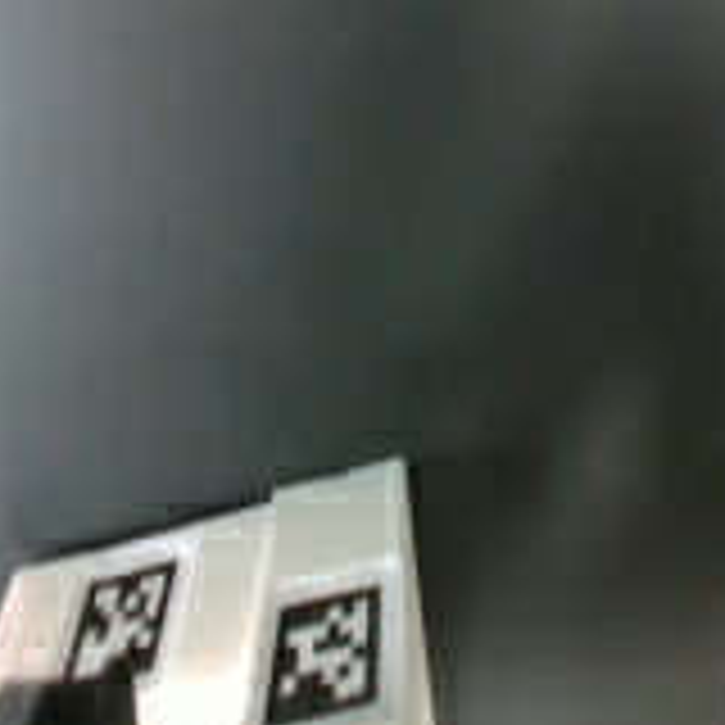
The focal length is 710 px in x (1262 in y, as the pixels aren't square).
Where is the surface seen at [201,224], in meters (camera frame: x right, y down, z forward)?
(-0.033, -0.016, 0.150)

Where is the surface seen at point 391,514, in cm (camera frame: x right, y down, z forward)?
(0.6, 1.8, 14.8)

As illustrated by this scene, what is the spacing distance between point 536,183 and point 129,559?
10.1cm

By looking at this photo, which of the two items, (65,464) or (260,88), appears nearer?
(260,88)

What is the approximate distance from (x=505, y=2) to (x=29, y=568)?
13.0cm

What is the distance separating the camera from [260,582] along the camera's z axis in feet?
0.49

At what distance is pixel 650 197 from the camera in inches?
5.69

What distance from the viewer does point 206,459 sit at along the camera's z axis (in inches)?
6.42

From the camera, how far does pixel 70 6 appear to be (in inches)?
5.53

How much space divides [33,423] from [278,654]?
0.07 metres

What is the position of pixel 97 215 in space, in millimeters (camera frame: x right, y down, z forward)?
(-55, -17, 150)

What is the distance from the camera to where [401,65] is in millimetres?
141

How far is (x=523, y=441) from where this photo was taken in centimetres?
15.9

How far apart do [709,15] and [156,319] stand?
118 millimetres

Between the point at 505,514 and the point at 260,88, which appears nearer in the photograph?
the point at 260,88

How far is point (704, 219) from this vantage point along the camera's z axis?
145 mm

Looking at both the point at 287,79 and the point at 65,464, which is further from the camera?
the point at 65,464

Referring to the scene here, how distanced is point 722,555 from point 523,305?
59 mm

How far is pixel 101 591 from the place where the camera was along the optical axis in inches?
6.31

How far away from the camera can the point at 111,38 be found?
14.2cm

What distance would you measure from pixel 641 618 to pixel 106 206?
131 mm
